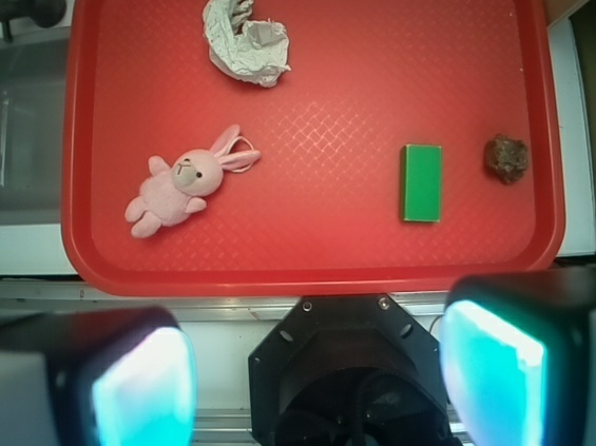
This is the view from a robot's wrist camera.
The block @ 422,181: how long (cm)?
6.2cm

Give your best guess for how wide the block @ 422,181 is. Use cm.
3.3cm

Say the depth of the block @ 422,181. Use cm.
28.0cm

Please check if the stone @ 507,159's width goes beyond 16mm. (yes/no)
Yes

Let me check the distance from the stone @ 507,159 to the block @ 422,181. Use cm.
7.2cm

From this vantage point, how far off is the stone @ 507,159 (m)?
0.278m

